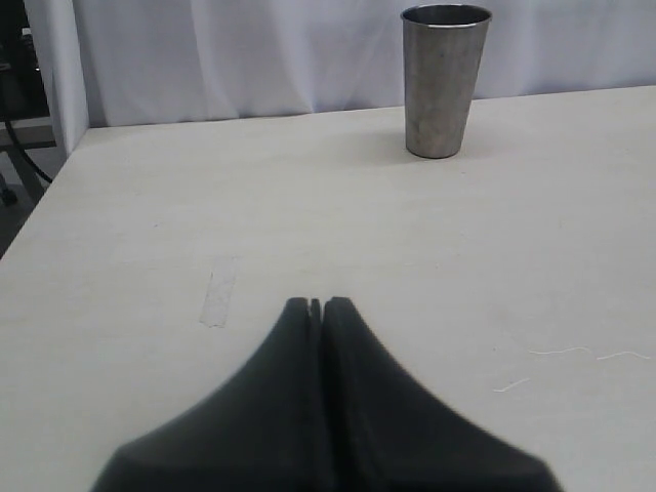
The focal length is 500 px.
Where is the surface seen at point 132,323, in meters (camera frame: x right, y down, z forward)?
(-0.140, 0.073, 0.369)

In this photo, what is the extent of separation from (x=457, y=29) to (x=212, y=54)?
304 mm

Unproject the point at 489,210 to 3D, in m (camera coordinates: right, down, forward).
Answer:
(0.152, -0.011, 0.470)

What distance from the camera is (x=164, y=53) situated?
61.3cm

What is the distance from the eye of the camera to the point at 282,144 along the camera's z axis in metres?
0.607

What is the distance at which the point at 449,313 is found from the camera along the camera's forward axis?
0.364m

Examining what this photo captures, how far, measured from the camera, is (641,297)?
0.370 m

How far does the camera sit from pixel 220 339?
1.154ft

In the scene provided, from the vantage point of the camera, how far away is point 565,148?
564 mm

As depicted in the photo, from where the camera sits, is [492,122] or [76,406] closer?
[76,406]

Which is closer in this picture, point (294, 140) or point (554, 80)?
point (294, 140)

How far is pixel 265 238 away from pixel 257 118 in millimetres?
275

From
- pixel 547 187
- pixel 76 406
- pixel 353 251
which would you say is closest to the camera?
pixel 76 406

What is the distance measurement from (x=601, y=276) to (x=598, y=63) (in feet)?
1.400

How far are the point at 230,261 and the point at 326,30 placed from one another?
1.138 ft

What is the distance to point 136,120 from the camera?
0.657m

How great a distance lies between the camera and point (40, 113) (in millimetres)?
718

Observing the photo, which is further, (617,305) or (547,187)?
(547,187)

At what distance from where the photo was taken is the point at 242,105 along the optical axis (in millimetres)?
663

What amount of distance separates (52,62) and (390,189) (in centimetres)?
40.4

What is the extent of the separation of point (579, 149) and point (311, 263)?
0.345m

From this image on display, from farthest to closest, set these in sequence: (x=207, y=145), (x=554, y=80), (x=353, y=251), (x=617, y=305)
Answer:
(x=554, y=80)
(x=207, y=145)
(x=353, y=251)
(x=617, y=305)

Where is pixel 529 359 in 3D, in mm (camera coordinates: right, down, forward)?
(131, 88, 327)
